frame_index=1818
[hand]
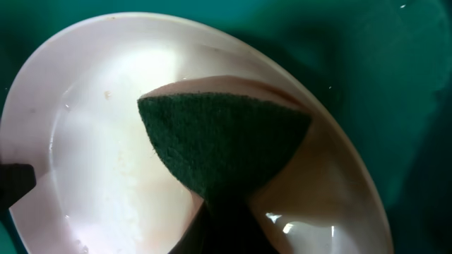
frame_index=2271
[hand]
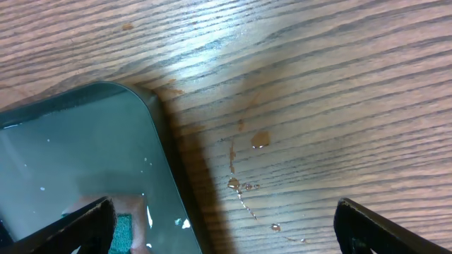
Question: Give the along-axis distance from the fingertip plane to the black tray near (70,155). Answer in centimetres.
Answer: 8.1

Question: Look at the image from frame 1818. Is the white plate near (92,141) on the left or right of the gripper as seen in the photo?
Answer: left

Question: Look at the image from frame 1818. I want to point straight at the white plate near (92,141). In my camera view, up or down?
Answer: up

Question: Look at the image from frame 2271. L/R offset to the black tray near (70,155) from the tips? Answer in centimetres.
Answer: 12.1 to the left

